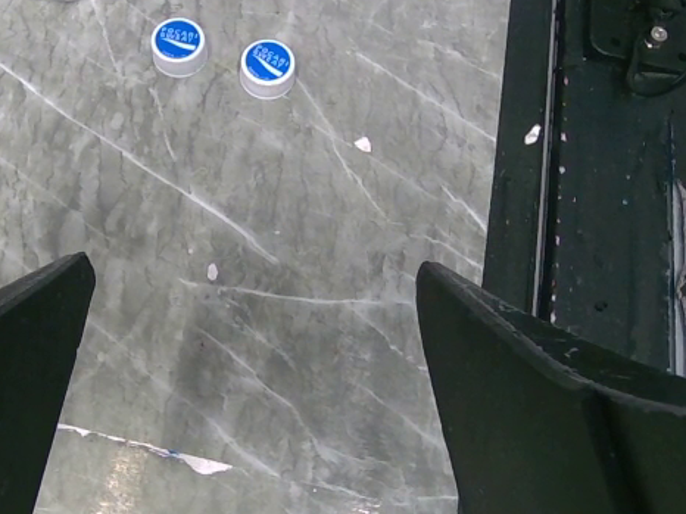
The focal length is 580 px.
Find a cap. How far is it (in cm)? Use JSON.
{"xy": [180, 47], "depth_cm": 31.0}
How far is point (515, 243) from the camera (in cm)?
30.4
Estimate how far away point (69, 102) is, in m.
0.31
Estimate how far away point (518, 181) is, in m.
0.32
